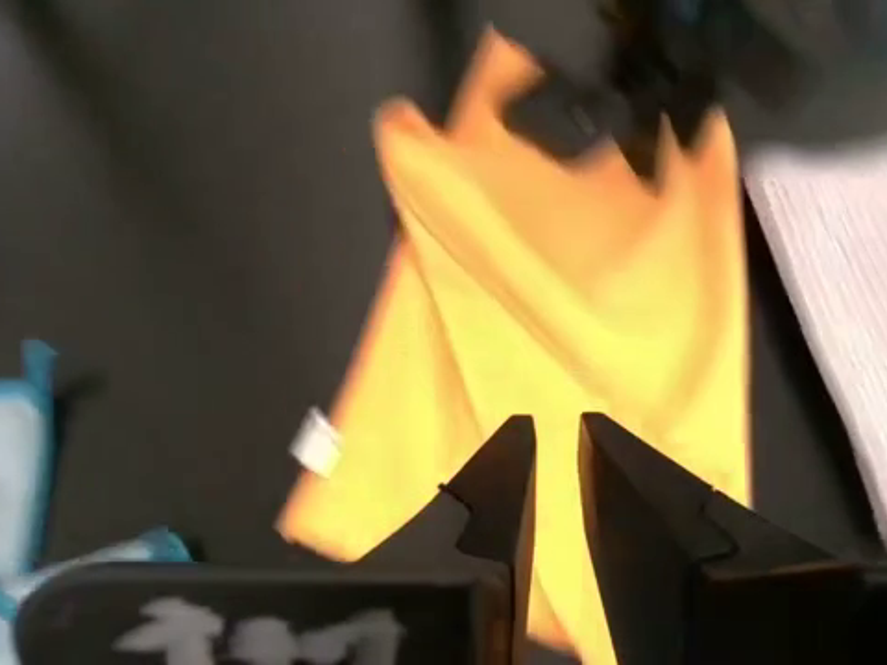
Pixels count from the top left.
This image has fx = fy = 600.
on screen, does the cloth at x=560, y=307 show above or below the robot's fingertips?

In the image, the cloth at x=560, y=307 is above the robot's fingertips.

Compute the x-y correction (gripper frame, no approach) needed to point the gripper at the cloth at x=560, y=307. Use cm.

The in-plane displacement from the gripper axis to the cloth at x=560, y=307 amounts to 2.3cm right and 3.8cm down.

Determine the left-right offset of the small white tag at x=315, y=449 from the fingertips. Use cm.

For the fingers to line up with the small white tag at x=315, y=449, the hand should shift 9.4cm left.

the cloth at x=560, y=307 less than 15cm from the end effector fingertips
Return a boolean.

False

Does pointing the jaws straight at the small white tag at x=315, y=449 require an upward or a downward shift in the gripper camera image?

To line up on the small white tag at x=315, y=449, the camera view shows the gripper should go down.

